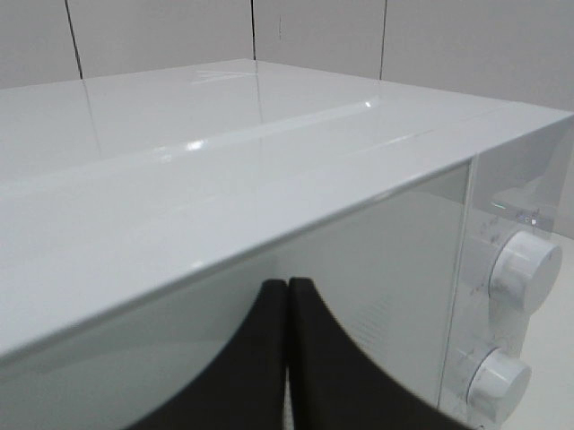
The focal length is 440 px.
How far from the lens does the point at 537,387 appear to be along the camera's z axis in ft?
1.253

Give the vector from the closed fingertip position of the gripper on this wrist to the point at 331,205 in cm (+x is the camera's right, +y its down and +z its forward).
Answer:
(1.4, -2.9, 1.3)

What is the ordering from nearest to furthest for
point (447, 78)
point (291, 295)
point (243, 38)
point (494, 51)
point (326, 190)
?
point (291, 295)
point (326, 190)
point (494, 51)
point (447, 78)
point (243, 38)

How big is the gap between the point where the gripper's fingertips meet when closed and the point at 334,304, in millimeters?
27

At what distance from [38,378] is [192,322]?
3.3 cm

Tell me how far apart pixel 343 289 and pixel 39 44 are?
30.14 inches

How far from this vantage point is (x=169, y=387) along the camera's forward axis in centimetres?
10.9

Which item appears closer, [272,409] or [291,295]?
[272,409]

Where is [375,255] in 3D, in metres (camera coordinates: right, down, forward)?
(0.031, 0.020, 0.150)

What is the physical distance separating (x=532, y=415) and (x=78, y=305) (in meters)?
0.389

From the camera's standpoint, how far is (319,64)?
30.94 inches

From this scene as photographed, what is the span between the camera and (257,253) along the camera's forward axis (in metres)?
0.115

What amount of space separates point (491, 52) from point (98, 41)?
609 mm

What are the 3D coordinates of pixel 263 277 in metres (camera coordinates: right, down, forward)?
(-0.006, 0.022, 0.119)

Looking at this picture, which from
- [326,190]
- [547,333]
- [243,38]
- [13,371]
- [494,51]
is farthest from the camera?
[243,38]

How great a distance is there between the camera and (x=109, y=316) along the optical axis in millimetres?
94

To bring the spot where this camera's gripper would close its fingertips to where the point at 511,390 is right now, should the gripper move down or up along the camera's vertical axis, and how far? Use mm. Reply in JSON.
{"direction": "down", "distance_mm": 74}

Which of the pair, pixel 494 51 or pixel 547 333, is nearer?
pixel 547 333

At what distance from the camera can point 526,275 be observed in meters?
0.211

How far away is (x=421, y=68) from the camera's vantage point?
0.664m

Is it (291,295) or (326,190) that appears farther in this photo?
(326,190)

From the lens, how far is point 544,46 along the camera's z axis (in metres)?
0.545

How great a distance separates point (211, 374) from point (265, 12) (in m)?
0.849

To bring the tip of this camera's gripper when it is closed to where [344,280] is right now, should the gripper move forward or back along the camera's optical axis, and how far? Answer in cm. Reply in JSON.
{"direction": "forward", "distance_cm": 2.2}

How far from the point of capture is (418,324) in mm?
186

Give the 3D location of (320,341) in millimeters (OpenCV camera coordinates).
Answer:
(7, 28, 85)

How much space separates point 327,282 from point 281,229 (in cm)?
2.8
